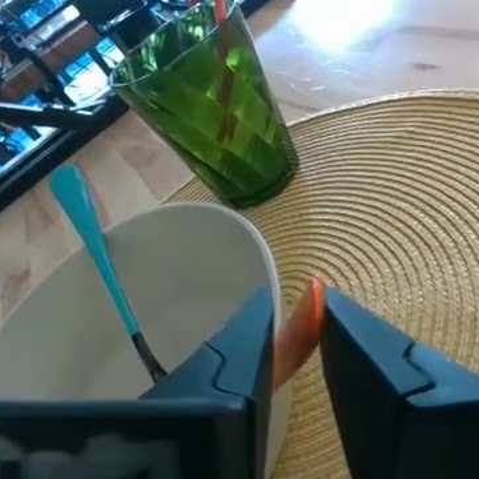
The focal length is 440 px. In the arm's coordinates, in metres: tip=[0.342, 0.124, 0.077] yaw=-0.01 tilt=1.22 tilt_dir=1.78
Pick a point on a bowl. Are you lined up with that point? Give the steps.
Bowl: at (125, 387)
Where the gripper would land, going straight down: (412, 433)
Gap right in the image ~ -0.146 m
Gap up in the image ~ 0.049 m
Image right, in the arm's axes = (cos(yaw), sin(yaw)) = (cos(-0.01), sin(-0.01)) = (1.000, -0.010)
Image up, in the arm's axes = (-sin(yaw), cos(yaw)) = (0.010, 1.000)
Move = gap right * image right + gap up * image up = -0.146 * (1.000, -0.010) + 0.049 * (0.010, 1.000) = (-0.146, 0.050) m
New position = tip + move = (0.342, 0.124) + (-0.146, 0.050) = (0.196, 0.174) m
Distance to move = sqrt((-0.146)**2 + 0.050**2) = 0.154 m
Lined up (within 0.02 m)? 0.154 >= 0.02, so no
